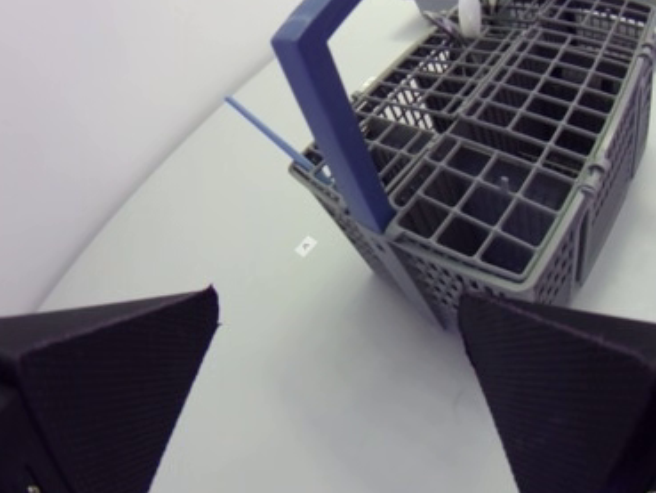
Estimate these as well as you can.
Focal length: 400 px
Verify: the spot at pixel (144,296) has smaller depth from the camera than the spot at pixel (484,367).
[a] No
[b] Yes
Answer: a
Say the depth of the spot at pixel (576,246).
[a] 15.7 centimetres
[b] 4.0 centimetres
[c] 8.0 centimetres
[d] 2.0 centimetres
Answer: a
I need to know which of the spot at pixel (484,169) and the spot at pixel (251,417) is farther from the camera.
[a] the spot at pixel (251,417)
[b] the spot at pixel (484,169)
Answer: a
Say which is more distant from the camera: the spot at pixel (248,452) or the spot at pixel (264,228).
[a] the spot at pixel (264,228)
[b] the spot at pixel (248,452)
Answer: a
